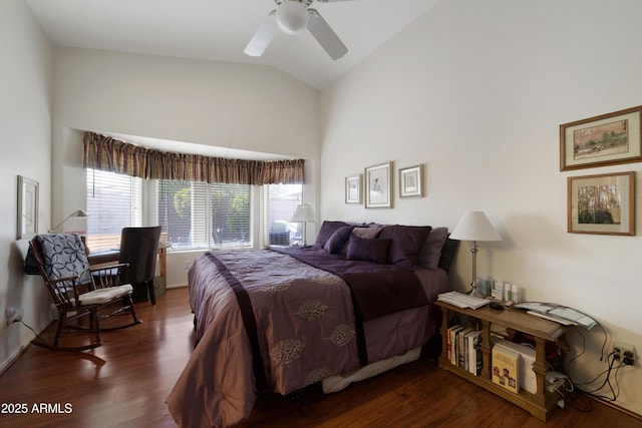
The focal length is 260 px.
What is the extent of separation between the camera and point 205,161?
4.31m

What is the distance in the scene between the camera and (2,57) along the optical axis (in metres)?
1.97

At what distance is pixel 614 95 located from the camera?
159 cm

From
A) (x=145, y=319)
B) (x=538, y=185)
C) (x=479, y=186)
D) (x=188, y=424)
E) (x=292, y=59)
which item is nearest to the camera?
(x=188, y=424)

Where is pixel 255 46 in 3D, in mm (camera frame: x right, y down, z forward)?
(-573, -1461, 2297)

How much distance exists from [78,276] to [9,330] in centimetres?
54

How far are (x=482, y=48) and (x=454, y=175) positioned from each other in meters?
1.09

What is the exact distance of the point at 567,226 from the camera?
69.8 inches

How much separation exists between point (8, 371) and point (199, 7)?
344 cm

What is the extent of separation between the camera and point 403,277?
204 centimetres

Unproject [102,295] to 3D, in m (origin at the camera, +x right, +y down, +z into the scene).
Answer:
(-2.00, 0.74, 2.41)

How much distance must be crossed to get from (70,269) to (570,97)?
4.28 metres

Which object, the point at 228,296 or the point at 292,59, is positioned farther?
the point at 292,59

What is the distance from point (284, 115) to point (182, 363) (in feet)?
11.7

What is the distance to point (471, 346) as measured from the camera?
1.84 meters

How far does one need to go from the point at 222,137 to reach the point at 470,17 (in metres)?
3.17

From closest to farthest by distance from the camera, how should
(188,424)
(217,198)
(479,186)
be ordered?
(188,424), (479,186), (217,198)

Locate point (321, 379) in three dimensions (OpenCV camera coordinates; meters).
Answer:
(0.00, 1.00, 1.59)

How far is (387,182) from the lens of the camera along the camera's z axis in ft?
10.4

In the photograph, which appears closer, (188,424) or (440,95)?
(188,424)

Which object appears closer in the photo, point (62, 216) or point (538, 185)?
point (538, 185)

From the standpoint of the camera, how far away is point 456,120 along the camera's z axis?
96.7 inches

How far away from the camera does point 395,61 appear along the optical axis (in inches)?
122
